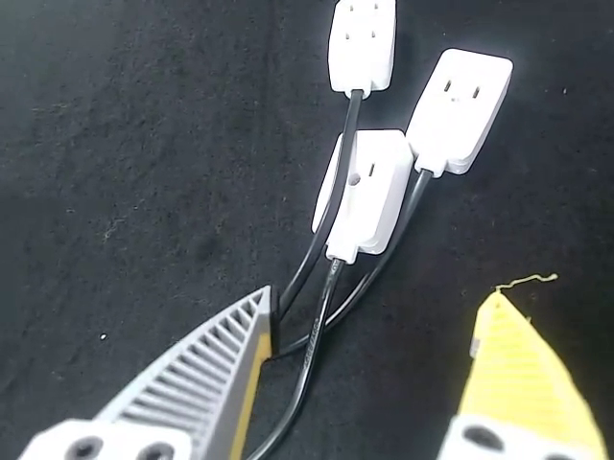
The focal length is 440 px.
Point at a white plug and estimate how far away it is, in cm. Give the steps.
Position in the image: (465, 90)
Endpoints: (430, 169), (481, 55)
Size in pixels = sqrt((481 - 430)^2 + (169 - 55)^2) = 125 px
Real size ≈ 5.4 cm
Distance = focal length * real size / size in pixels = 440 * 5.4 / 125 = 19.0 cm
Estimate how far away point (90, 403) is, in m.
0.184
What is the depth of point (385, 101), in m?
0.206
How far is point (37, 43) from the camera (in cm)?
27.7
